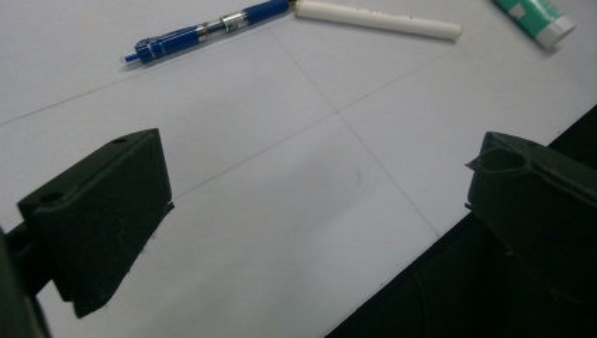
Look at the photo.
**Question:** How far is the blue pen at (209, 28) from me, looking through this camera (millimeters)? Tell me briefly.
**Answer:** The depth is 225 mm.

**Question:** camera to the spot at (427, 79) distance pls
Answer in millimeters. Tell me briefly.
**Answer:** 248 mm or so.

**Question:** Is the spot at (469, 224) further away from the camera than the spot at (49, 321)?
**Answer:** yes

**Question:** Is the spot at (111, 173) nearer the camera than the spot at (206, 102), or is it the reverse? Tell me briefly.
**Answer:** The spot at (111, 173).

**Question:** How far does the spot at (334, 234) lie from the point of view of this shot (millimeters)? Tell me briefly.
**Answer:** I'd estimate 182 mm.

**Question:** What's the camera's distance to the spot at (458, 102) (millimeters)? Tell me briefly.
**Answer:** Somewhere near 243 mm.

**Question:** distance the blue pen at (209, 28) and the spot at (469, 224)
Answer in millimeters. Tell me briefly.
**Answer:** roughly 228 mm

